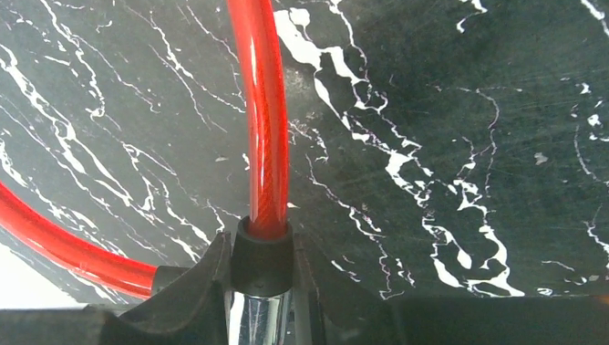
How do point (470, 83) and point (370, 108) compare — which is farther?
point (370, 108)

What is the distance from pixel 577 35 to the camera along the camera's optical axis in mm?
132

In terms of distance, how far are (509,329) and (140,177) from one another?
271 mm

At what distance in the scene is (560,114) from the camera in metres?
0.15

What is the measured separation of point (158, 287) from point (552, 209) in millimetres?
168

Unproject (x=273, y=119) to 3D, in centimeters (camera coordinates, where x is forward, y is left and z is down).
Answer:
(12.2, 1.0, -1.6)

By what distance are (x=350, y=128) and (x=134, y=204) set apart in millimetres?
200

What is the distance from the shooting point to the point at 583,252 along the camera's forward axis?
18.8 cm

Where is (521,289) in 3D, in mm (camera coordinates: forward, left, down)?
(219, -116, 63)

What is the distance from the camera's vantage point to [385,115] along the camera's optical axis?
17.4 centimetres

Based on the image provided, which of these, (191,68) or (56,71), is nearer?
(191,68)

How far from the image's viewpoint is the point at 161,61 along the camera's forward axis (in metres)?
0.19

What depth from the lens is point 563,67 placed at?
0.14m

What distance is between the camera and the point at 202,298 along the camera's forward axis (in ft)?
0.29

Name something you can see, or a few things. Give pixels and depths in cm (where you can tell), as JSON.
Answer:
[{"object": "black collar", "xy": [261, 260], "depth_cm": 13.1}, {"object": "red plastic-coated cable", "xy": [263, 105]}]

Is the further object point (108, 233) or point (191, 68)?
point (108, 233)

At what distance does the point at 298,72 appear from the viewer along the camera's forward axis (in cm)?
17.3

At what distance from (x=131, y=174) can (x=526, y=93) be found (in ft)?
0.79
